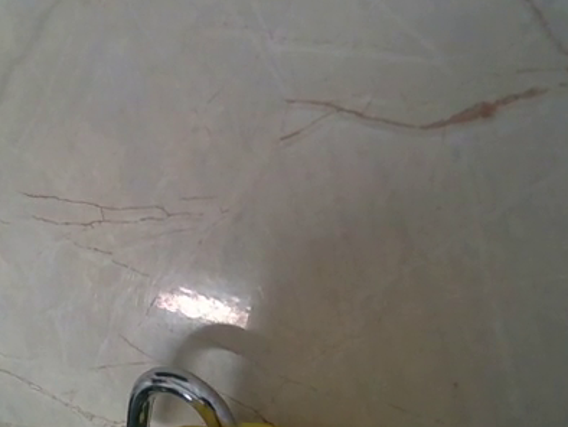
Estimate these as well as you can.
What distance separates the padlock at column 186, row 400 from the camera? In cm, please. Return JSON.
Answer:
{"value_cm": 9.0}
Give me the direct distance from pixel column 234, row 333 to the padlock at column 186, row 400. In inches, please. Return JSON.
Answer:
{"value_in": 0.5}
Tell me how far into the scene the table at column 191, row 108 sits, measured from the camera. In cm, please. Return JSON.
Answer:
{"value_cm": 8.3}
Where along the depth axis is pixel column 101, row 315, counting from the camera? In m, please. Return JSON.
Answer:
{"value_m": 0.100}
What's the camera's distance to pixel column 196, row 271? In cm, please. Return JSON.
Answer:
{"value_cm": 9.0}
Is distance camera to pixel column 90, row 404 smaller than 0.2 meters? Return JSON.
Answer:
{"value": true}
